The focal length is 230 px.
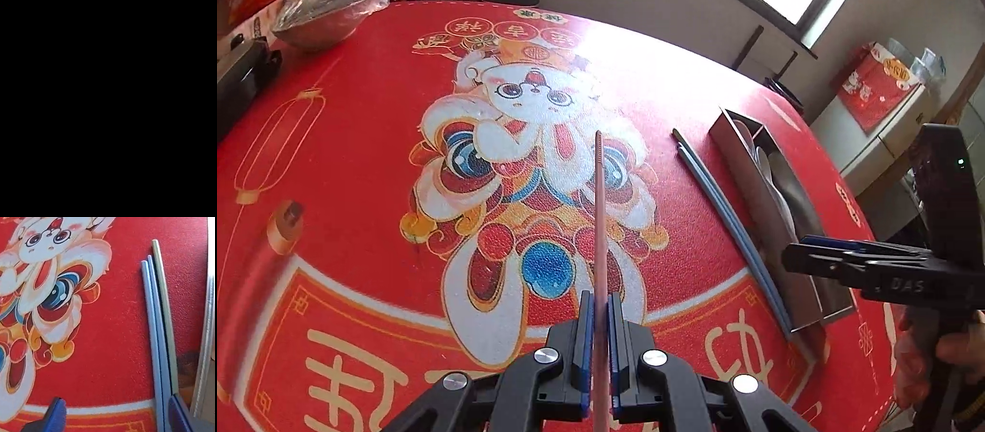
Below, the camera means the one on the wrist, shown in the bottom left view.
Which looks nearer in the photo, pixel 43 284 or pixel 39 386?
pixel 39 386

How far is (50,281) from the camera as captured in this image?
0.265 meters

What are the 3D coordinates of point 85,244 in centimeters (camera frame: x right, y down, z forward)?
(-2.8, -10.4, 27.9)

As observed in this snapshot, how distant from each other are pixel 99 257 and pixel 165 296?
0.099 meters

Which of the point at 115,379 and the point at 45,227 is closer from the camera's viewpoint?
the point at 115,379

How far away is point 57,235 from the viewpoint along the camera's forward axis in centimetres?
30.8

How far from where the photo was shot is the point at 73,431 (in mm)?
175

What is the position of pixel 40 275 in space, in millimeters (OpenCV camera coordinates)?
(-85, -64, 276)

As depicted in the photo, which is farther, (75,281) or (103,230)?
(103,230)

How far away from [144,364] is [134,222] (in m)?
0.191

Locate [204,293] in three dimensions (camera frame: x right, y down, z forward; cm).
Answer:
(9.2, -3.1, 20.2)

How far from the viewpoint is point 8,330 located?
9.81 inches

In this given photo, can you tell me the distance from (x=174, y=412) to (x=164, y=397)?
0.214 ft

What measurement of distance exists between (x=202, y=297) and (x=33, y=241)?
0.258 metres

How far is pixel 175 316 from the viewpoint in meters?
0.199

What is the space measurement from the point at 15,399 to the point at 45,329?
0.260 ft

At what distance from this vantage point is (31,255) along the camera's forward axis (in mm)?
304

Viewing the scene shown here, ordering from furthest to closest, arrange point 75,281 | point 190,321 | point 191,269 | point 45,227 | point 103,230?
1. point 45,227
2. point 103,230
3. point 75,281
4. point 191,269
5. point 190,321

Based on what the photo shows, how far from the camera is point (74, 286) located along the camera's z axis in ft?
0.817

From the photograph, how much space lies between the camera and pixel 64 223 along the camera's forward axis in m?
0.318

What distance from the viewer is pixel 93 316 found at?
0.734 feet

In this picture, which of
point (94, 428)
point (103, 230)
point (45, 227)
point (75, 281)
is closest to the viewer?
point (94, 428)
